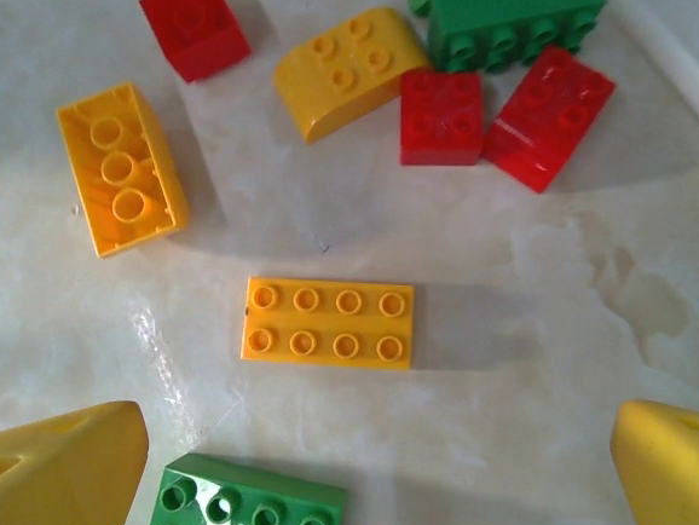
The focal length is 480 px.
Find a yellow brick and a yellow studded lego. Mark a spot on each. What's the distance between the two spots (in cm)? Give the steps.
Yellow brick: pixel (300, 322), depth ≈ 17.9 cm
Yellow studded lego: pixel (338, 76), depth ≈ 18.5 cm
Gap in the image plane ≈ 9.6 cm
Depth gap = 18.5 - 17.9 = 0.6 cm
Distance = √(gap in the image plane² + depth gap²) = √(9.6² + 0.6²) = 9.6 cm
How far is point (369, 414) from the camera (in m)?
0.18
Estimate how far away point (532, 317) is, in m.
0.19
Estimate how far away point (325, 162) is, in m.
0.20
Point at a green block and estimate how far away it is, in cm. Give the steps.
Pixel: (206, 494)
Edges: (159, 492), (345, 492)
Apparent size = 345 - 159 = 186 px
Real size ≈ 6.4 cm
Depth = focal length · real size / apparent size = 480 · 6.4 / 186 = 16.5 cm
